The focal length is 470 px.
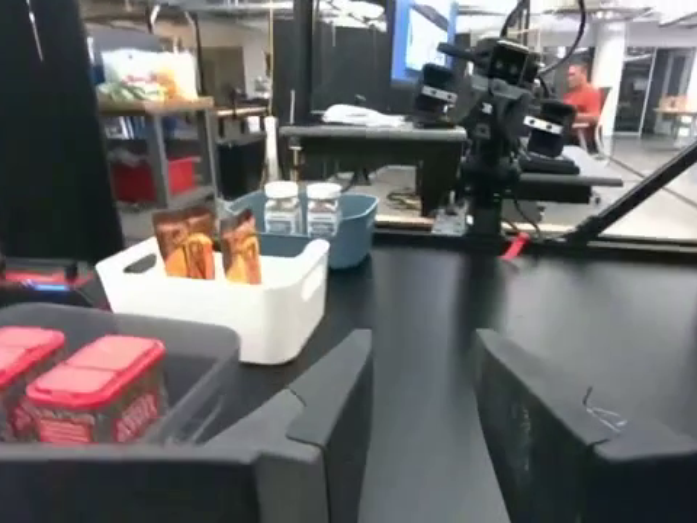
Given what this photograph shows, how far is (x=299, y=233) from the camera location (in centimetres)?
68.1

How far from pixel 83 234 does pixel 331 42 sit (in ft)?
7.334

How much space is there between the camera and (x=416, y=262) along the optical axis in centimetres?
68.4

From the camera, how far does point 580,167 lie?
3.265ft

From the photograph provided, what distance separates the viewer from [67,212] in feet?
9.388

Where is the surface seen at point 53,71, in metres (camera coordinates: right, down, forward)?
(-1.572, -1.011, 2.615)

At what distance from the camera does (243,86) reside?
16.219 ft

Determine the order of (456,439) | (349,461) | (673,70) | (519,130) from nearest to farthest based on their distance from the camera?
(349,461) < (456,439) < (519,130) < (673,70)

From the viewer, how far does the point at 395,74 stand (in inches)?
41.91

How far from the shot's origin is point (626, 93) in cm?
379.3

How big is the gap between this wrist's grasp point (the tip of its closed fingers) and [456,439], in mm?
263

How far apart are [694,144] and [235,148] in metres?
3.973

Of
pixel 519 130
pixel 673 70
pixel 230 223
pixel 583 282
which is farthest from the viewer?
pixel 673 70

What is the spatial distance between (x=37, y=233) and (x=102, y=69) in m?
1.083

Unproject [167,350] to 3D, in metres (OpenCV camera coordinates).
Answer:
(-0.129, 0.065, 0.347)

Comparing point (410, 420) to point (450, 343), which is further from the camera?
point (450, 343)

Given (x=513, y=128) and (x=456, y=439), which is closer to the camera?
(x=456, y=439)

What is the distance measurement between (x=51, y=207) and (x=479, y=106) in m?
3.042

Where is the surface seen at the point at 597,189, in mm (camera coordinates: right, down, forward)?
(546, -157, 990)

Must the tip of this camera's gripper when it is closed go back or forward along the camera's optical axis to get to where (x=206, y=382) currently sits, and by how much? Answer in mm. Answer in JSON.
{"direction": "forward", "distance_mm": 173}

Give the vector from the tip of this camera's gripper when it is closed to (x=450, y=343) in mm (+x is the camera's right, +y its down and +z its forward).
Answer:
(85, 62, 357)

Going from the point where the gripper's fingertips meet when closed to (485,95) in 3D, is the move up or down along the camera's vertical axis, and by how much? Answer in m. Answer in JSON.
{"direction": "up", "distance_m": 0.206}

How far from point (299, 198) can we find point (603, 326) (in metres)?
0.456

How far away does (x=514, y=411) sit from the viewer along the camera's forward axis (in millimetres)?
79

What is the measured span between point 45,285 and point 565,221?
5.960 feet

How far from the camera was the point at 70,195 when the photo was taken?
2.811m

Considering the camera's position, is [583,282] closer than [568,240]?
Yes
